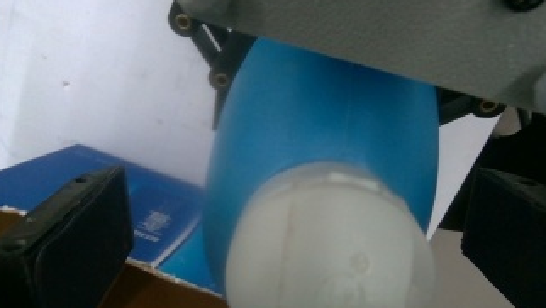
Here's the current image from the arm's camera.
Give the depth of the spot at pixel x=441, y=173 relative to the camera. [meters] Leave out the unit.
0.382
how far is the spot at pixel x=44, y=65 from the spot at pixel x=441, y=173 in real life
[meters] Leave out the unit.
0.418
Depth reading at the spot at pixel x=156, y=48 (meters)? Leave out the unit.
0.354
